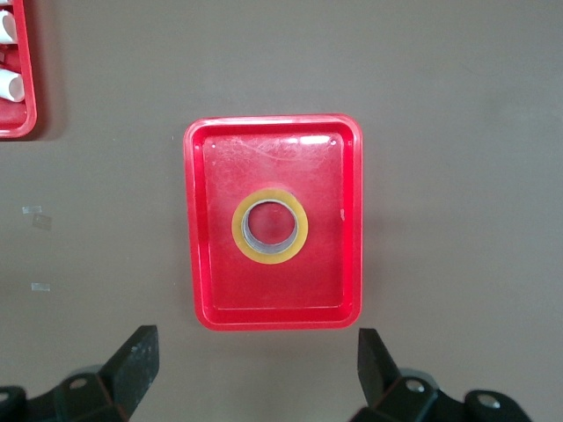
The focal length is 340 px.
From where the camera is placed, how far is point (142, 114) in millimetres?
527

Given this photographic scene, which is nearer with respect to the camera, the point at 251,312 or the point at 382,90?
the point at 382,90

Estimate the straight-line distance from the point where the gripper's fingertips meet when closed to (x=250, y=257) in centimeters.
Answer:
34.4

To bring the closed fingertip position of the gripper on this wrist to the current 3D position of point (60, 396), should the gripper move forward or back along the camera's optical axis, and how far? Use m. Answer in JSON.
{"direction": "back", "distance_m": 0.062}

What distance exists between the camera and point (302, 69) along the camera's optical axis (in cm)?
51.3

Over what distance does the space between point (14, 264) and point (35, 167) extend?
16.9 cm

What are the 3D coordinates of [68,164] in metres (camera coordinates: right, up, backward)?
(-0.345, 0.076, -0.540)

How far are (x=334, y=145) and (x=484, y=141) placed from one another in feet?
0.76

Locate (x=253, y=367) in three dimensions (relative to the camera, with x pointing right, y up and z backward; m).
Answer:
(-0.052, -0.268, -0.587)

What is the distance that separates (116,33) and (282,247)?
0.41 meters

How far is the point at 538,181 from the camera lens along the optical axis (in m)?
0.53

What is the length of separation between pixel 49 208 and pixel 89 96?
194 millimetres

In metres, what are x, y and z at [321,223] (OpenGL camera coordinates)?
(0.061, -0.018, -0.548)

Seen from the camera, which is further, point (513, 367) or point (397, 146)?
point (513, 367)

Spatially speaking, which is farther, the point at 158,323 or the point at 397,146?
the point at 158,323

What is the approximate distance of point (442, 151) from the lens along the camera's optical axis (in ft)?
1.73

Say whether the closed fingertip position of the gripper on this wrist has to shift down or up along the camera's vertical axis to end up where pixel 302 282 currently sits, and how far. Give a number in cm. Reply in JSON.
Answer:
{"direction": "down", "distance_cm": 5.6}

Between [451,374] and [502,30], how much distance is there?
1.829 ft

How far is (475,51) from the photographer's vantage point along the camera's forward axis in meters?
0.51

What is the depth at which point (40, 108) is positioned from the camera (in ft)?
1.73

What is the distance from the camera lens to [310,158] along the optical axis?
1.747 feet

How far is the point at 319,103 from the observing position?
0.52m

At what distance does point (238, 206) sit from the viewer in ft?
1.63

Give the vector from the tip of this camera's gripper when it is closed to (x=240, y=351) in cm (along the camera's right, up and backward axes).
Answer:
(-6.3, -17.9, -41.9)

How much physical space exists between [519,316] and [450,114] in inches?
14.06
